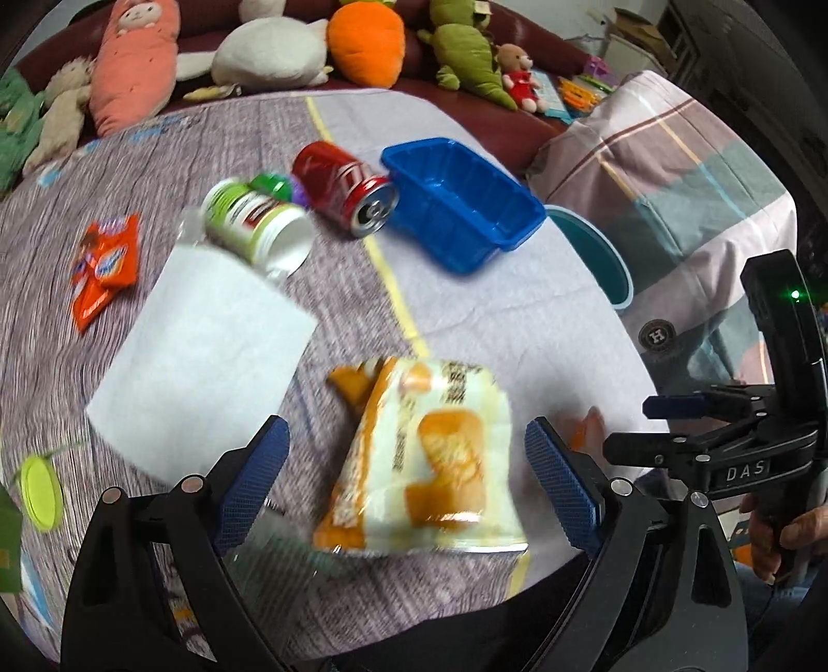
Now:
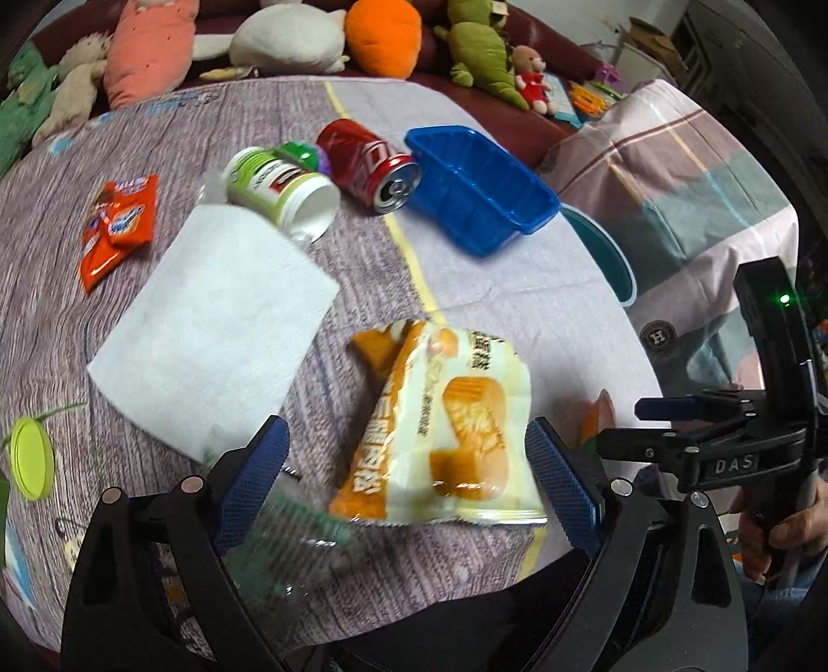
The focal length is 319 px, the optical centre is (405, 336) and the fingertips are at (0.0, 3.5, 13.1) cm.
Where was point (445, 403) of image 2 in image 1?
[420, 437]
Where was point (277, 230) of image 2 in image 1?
[251, 269]
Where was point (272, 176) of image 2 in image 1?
[246, 211]
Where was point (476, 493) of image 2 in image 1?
[453, 524]
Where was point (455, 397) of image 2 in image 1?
[430, 430]
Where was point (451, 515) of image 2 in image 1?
[428, 545]
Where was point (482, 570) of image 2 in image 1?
[467, 591]
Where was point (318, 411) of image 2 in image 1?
[300, 446]
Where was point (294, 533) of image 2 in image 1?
[280, 563]
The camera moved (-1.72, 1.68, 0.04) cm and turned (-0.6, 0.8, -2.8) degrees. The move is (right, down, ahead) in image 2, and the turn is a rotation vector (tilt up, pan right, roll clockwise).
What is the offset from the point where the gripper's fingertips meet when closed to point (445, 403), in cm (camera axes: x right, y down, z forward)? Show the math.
Same point in image 1: (420, 437)
Lens distortion: small
With the camera's turn undone = (420, 437) rotated by (0.6, -0.8, 2.8) degrees = (411, 434)
Disparity in x = 411 - 445 = -34 px
Pixels from centre = 411 - 405 = 6 px
Depth = (focal length × move right - pixels from centre × move ahead) / disparity = (319 × (-1.72) - 6 × 0.04) / (-34) = (-548.68 - 0.24) / (-34) = -548.92 / (-34) = 16.1 cm
Right of the camera = (x - centre x) × depth / focal length = (445 - 405) × 16.1 / 319 = 2.0 cm
Down from the camera = (y - centre y) × depth / focal length = (403 - 336) × 16.1 / 319 = 3.4 cm
From the fingertips = (right, down, depth) - fingertips = (2.0, 3.4, 16.1) - (0.0, 3.5, 13.1) = (2.0, -0.1, 3.0) cm
Between the fingers? no
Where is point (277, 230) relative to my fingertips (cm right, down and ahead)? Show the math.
Same point in image 1: (251, 269)
Lens distortion: too large to triangulate
Estimated depth ≈ 17.2 cm
Right of the camera ≈ -7.6 cm
Down from the camera ≈ -6.3 cm
From the fingertips = (right, down, depth) - fingertips = (-7.6, -6.3, 17.2) - (0.0, 3.5, 13.1) = (-7.6, -9.8, 4.1) cm
Between the fingers? no
